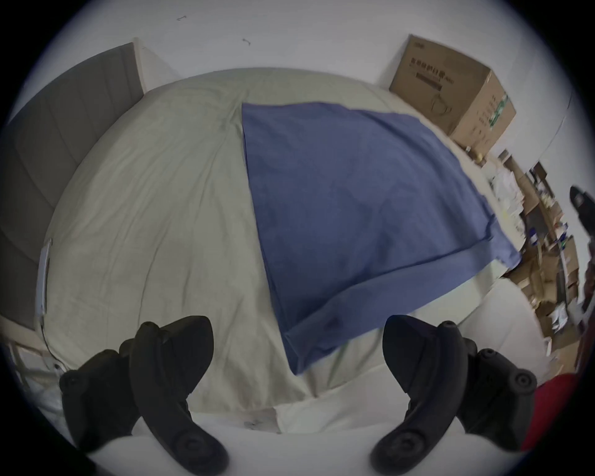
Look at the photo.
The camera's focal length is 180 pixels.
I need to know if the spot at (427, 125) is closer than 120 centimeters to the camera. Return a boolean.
True
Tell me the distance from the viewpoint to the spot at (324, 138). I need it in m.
0.263 meters.
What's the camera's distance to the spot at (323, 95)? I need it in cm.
38.5 centimeters.
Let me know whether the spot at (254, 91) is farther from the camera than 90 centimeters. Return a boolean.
False
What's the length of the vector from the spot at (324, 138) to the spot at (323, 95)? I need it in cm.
26.7 centimeters.
